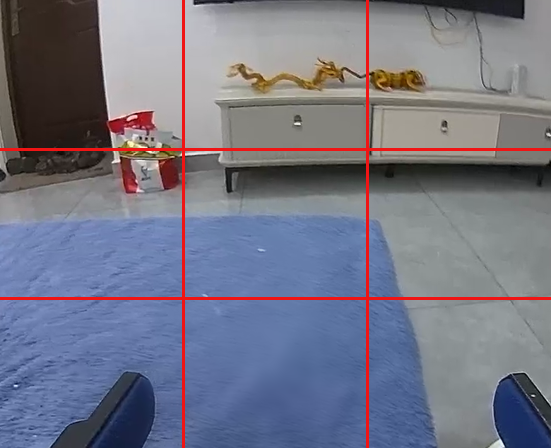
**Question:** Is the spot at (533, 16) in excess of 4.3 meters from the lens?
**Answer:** nope

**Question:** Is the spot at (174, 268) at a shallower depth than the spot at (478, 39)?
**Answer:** yep

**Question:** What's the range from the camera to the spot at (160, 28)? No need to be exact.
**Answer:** 1.8 meters from the camera.

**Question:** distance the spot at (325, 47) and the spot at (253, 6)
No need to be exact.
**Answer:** Looks like 0.4 meters.

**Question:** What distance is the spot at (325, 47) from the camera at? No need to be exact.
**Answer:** Depth: 1.9 meters.

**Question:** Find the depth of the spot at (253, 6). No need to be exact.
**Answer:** Maybe 1.8 meters.

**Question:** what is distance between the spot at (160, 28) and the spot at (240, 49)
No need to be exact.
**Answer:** About 0.4 meters apart.

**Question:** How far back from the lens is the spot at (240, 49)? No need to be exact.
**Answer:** Maybe 1.9 meters.

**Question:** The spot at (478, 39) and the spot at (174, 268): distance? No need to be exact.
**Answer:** Approximately 2.0 meters.

